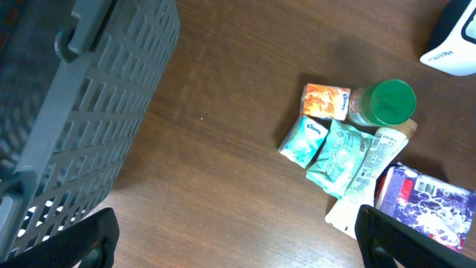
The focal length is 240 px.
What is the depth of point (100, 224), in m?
0.084
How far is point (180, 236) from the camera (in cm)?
42.4
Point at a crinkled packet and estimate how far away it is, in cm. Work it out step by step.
Position in the image: (331, 172)
Opposite edges: (323, 188), (354, 127)
Apparent size = √((354 - 323)² + (188 - 127)²) = 68 px
Physical size ≈ 11.3 cm
Depth = focal length · physical size / apparent size = 240 · 11.3 / 68 = 39.9 cm
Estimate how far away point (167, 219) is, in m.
0.422
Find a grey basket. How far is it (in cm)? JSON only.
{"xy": [65, 144], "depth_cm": 19.3}
